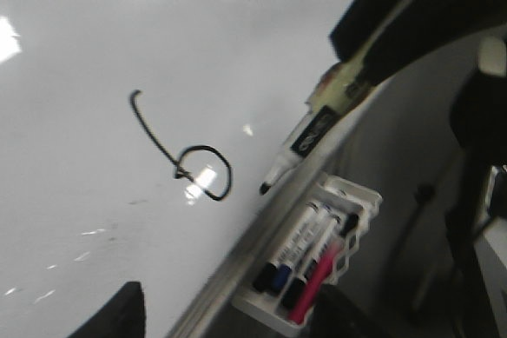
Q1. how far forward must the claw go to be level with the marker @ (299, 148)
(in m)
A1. 0.121 m

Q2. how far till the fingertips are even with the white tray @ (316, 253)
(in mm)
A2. 341 mm

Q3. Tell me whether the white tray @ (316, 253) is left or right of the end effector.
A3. right

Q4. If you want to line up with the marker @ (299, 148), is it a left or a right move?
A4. right

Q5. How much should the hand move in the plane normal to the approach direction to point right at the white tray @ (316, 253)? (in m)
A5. 0.106 m right, 0.169 m down

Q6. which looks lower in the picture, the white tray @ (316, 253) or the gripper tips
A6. the gripper tips

